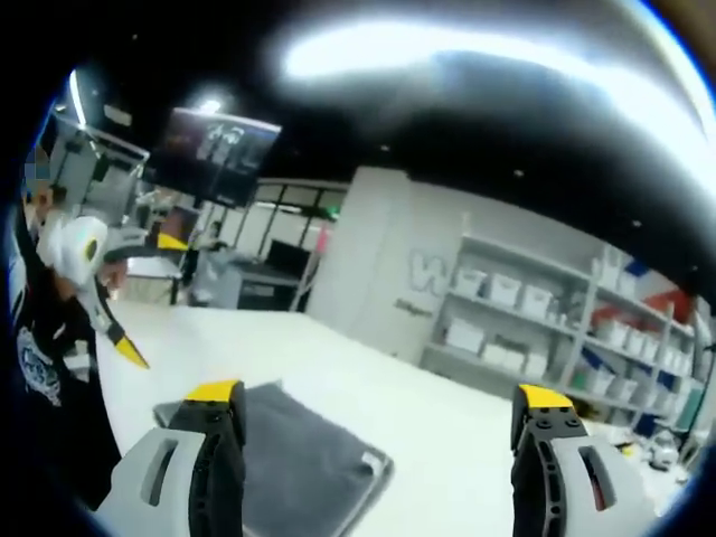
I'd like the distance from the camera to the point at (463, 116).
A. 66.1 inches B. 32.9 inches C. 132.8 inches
A
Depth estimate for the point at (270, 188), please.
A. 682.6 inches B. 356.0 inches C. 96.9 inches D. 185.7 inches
D
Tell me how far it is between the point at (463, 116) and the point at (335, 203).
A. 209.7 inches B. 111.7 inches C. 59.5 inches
B
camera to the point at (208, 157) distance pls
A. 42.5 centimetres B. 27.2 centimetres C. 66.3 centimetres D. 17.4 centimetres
C
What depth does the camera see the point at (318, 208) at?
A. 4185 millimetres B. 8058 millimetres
A
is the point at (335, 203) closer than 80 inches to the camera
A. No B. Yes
A
